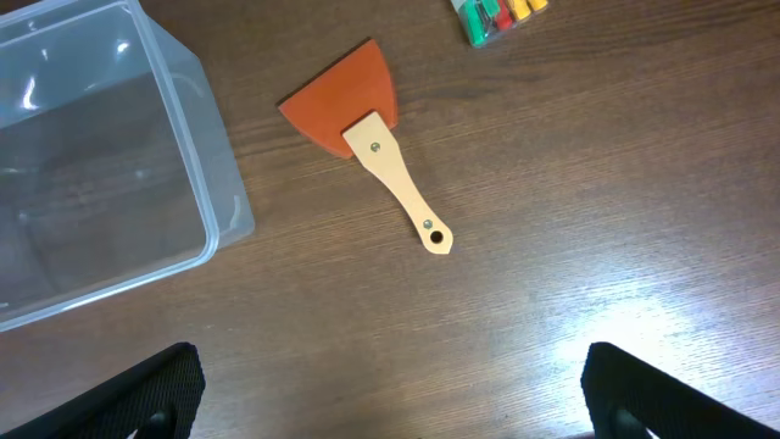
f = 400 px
Euclidean distance to the orange scraper blade from fingertips = 273 millimetres
